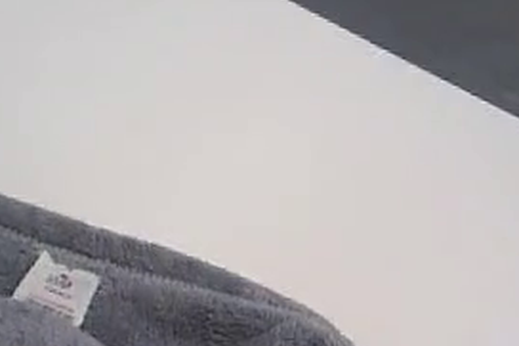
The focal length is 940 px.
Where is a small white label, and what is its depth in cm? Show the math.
Position in the image: (54, 289)
Edge pixels: (26, 273), (90, 302)
Apparent size = √((90 - 26)² + (302 - 273)²) = 70 px
Physical size ≈ 2.8 cm
Depth = focal length · physical size / apparent size = 940 · 2.8 / 70 = 37.6 cm
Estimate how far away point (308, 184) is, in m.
0.45
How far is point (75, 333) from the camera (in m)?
0.34
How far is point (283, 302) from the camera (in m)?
0.39
